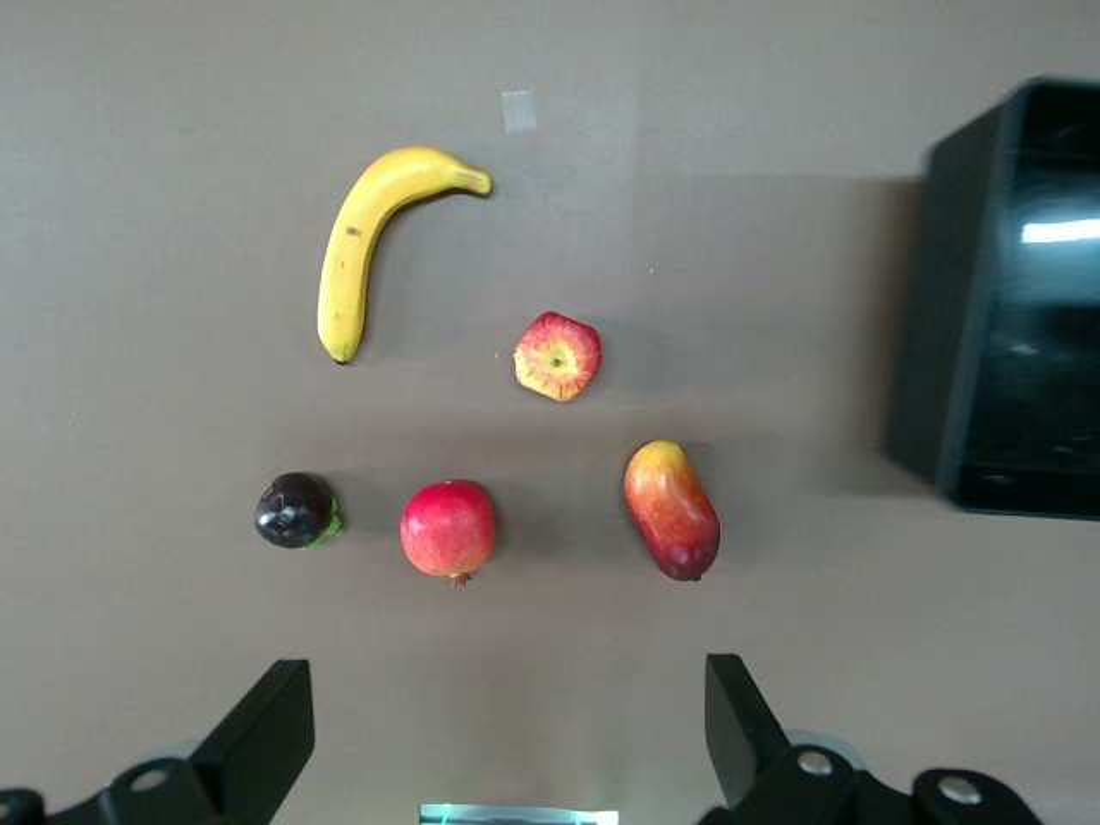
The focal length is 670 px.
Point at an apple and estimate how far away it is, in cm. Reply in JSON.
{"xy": [559, 356], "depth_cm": 49.6}
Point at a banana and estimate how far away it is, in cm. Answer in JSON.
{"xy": [365, 241], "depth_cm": 50.6}
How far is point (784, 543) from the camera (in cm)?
58.5
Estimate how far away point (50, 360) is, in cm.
56.3
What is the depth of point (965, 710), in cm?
61.7
